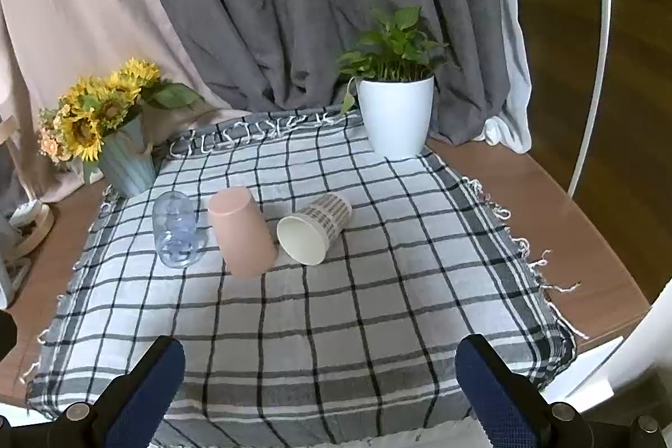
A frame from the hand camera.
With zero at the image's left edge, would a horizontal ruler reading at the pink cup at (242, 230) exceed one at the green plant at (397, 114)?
no

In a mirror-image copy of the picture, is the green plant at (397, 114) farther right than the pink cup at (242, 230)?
no

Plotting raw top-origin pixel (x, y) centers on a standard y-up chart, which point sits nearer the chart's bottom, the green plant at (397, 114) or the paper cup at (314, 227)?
the green plant

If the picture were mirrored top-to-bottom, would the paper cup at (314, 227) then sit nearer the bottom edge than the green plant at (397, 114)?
no

